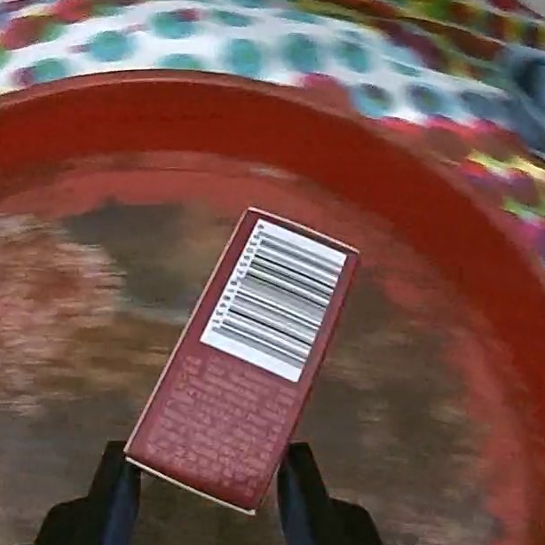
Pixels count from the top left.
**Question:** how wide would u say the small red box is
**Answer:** 2.8 cm

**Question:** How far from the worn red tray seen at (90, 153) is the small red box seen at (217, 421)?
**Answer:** 16.4 cm

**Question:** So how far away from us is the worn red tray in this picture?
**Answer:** 22.8 cm

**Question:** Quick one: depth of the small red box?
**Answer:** 10.1 cm

